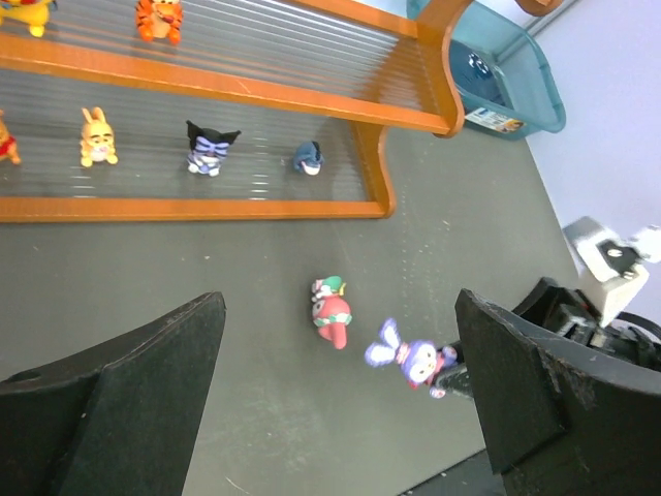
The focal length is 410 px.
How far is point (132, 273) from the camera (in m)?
0.372
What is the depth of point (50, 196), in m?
0.349
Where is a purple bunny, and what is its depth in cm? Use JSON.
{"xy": [418, 359], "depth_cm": 32.5}
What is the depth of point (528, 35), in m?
0.824
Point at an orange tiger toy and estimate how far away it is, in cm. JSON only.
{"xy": [159, 18], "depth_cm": 26.9}
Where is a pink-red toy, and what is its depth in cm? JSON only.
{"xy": [332, 312], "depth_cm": 42.1}
